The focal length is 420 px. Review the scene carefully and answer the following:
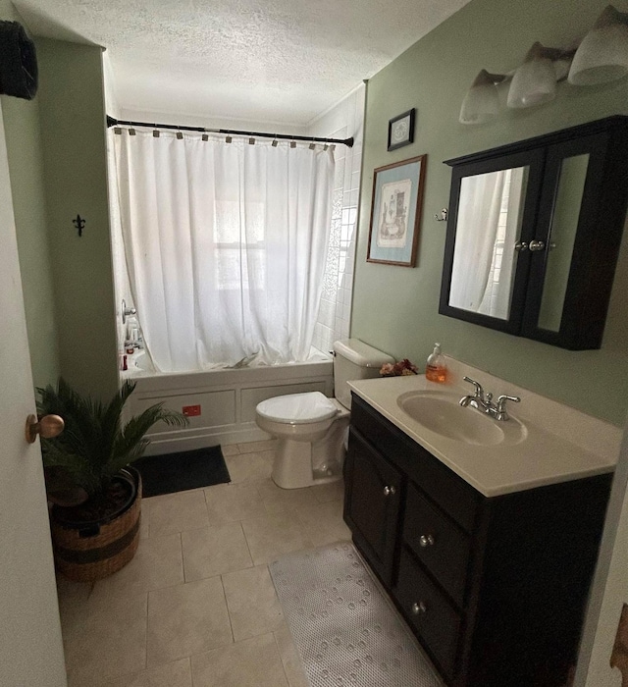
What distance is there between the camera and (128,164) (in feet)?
7.88

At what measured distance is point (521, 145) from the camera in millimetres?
1365

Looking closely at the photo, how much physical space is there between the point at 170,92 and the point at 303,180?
1082mm

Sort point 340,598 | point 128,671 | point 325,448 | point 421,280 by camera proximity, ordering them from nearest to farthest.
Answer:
1. point 128,671
2. point 340,598
3. point 421,280
4. point 325,448

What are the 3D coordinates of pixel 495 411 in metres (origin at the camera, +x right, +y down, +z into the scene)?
(0.66, 0.25, 1.51)

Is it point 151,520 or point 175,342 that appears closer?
point 151,520

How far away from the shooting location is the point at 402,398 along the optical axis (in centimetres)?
168

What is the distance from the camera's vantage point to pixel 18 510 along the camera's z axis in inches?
33.8

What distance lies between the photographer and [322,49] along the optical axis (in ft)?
6.80

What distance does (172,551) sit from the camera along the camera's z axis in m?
1.93

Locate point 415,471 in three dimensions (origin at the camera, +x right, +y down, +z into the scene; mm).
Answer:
(340, 429, 1395)

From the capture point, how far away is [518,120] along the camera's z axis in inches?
58.6

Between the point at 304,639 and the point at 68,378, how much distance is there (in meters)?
1.83

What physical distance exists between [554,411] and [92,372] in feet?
7.59

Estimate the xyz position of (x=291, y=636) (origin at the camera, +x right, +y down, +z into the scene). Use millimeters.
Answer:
(-82, 1086, 1545)

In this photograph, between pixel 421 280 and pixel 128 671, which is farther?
pixel 421 280

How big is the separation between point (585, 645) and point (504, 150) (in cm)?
141

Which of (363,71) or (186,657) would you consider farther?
(363,71)

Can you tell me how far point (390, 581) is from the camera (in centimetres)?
158

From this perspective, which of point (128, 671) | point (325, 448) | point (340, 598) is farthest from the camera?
point (325, 448)

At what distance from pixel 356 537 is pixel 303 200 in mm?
2090

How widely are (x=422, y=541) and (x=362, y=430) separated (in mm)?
506

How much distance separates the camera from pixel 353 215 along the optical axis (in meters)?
2.72
